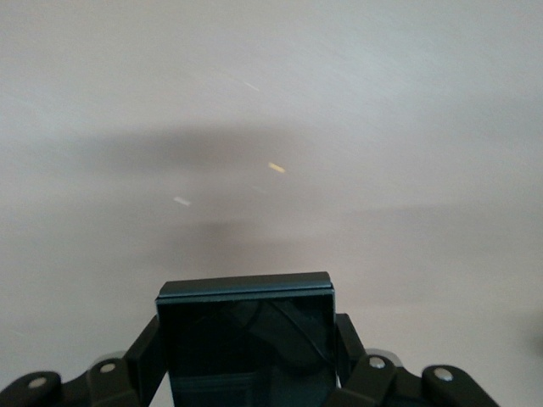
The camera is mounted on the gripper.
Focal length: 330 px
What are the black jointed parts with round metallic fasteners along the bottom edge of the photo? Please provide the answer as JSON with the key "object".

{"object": "robot gripper"}

distance from camera to the spot at pixel (412, 329)? (in millimeters)

291 mm

How far apart, point to point, are the spot at pixel (136, 255) and the spot at (247, 340)? (in millimeters)

173 mm

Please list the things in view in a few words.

Black gripper parts, a dark glossy square part, a plain surface, two small slivers

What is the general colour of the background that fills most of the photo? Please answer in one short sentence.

The background is pale grey.

Please tell me whether the spot at pixel (412, 313) or the spot at (247, 340) is farther from the camera.

the spot at pixel (412, 313)

Which is the closer of the two, the spot at pixel (88, 258) or the spot at pixel (430, 378)?

the spot at pixel (430, 378)

